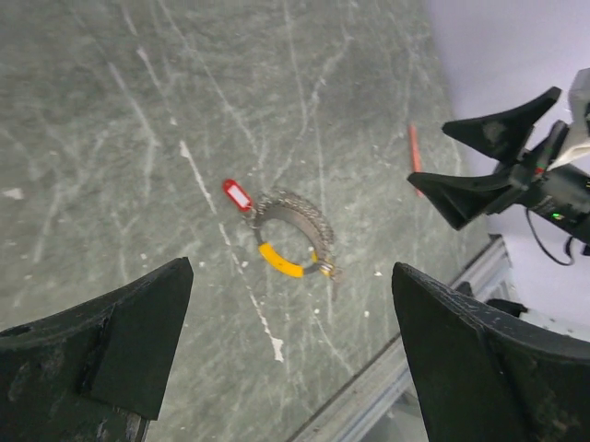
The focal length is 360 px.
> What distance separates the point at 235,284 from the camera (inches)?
18.5 inches
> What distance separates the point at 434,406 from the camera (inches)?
4.3 inches
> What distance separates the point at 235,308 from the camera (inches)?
18.5 inches
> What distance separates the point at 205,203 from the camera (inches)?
17.9 inches
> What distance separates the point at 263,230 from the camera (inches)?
19.6 inches
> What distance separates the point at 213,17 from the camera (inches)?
18.6 inches
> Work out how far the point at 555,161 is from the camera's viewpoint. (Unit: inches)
12.5 inches
